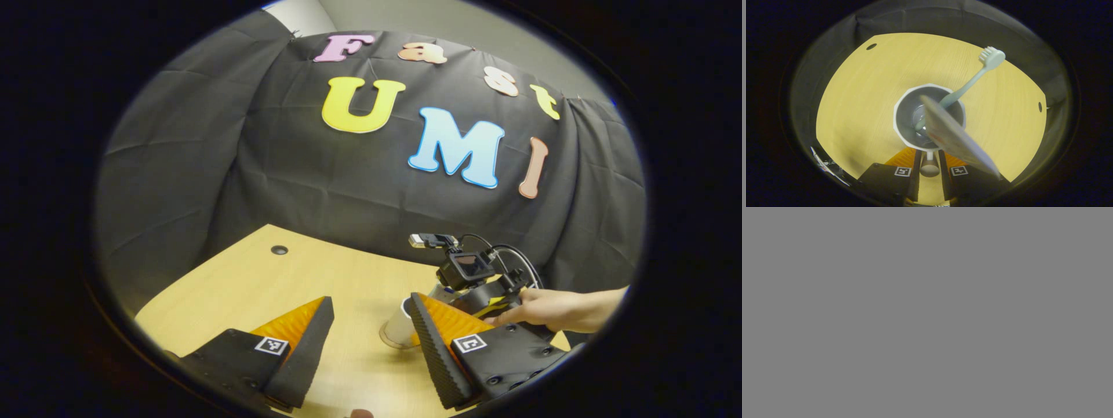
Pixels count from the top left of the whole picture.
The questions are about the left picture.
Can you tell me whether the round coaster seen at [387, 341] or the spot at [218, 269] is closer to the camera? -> The nearer one is the round coaster seen at [387, 341].
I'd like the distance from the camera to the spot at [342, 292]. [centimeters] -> Depth: 48.7 centimeters.
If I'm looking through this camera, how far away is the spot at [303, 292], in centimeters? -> It's 44.2 centimeters away.
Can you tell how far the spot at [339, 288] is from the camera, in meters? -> Maybe 0.498 meters.
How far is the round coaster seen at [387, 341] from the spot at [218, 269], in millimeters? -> roughly 516 millimeters
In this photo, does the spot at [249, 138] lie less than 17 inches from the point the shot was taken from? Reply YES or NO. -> NO
